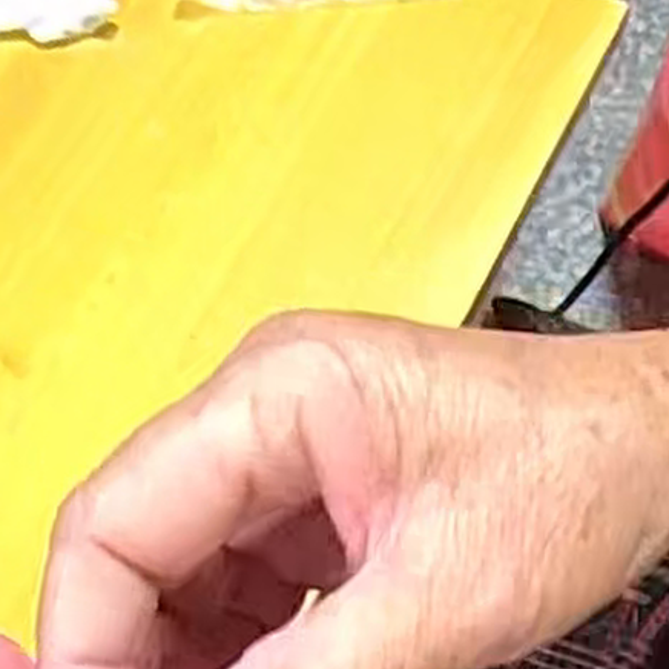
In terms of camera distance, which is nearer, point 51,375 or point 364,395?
point 364,395

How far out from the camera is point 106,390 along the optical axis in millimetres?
342

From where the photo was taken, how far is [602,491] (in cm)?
18.7

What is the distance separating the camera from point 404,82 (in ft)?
1.28

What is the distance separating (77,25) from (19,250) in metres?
0.08

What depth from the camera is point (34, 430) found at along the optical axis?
0.34 metres

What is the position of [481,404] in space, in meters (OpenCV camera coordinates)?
(0.023, 0.011, 0.189)

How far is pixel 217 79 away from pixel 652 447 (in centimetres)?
24.3

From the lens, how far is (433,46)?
396 mm

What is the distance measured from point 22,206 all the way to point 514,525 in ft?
0.78

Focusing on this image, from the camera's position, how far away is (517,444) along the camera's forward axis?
0.613 feet

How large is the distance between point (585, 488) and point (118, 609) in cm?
7.6

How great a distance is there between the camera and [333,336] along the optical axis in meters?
0.19

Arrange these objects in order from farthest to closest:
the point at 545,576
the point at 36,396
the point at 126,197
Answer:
1. the point at 126,197
2. the point at 36,396
3. the point at 545,576

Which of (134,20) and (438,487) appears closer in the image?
(438,487)

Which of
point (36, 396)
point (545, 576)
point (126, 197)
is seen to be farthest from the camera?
point (126, 197)

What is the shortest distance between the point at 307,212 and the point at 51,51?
0.10m

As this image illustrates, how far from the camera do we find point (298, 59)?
0.40 metres

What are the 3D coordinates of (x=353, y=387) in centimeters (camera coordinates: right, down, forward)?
(0.3, 0.8, 18.8)

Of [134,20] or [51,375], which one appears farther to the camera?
[134,20]

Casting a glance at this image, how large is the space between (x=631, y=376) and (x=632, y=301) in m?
0.76

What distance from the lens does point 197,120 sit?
392mm

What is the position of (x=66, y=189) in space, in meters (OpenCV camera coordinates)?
(-0.081, -0.043, 0.379)
